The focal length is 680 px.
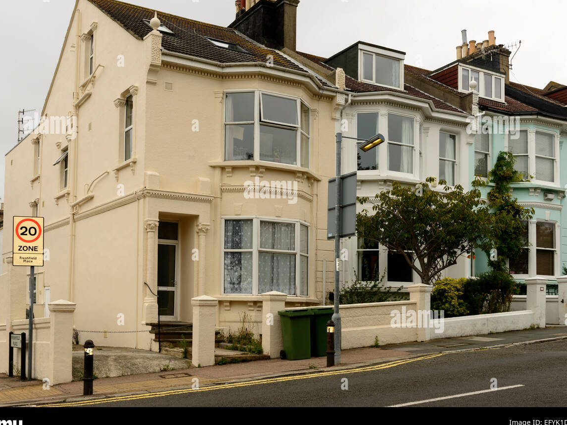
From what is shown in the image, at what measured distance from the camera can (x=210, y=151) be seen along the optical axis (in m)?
18.4

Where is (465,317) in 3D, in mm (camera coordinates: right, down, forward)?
(4834, 2785, 18200)

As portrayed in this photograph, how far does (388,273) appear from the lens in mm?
21407

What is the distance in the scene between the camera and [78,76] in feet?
75.1

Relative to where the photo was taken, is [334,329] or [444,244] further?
[444,244]

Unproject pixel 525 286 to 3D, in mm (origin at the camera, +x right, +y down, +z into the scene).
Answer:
(8311, 2530, 23611)

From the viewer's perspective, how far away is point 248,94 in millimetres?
18693

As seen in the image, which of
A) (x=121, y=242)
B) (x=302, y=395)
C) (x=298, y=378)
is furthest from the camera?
(x=121, y=242)

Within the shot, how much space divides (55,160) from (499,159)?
16231 millimetres

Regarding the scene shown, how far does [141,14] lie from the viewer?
21.8 metres

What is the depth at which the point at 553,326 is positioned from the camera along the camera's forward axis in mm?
20448

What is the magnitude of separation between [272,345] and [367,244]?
710 cm

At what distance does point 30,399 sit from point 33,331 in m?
2.95

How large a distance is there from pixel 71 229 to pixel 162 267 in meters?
4.72

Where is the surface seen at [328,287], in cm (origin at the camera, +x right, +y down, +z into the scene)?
(129, 216, 1976)

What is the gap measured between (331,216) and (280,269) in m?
4.32

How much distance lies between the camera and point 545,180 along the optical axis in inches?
1009

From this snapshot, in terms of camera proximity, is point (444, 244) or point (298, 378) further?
point (444, 244)

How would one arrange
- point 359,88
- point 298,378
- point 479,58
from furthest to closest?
point 479,58, point 359,88, point 298,378

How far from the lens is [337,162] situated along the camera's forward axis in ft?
48.2

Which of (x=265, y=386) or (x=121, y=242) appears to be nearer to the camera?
(x=265, y=386)

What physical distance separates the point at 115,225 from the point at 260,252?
4122 mm

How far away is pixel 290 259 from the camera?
18.8 meters
